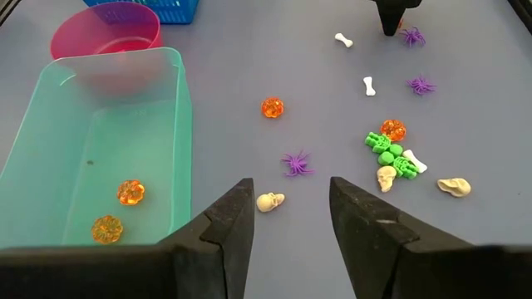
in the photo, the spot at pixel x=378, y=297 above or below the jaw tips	below
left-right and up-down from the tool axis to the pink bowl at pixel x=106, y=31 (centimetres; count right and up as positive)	-21, 8
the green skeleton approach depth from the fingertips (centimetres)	14
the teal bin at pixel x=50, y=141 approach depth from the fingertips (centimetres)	13
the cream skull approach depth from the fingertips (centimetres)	11
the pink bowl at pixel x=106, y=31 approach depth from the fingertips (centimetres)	28
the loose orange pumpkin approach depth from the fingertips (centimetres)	19
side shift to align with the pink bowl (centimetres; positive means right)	-21
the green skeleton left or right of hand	right
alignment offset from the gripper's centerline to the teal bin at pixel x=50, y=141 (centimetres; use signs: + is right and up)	-20, -2
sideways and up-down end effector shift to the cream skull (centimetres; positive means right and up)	-1, -7
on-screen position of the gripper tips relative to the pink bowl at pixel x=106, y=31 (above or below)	below
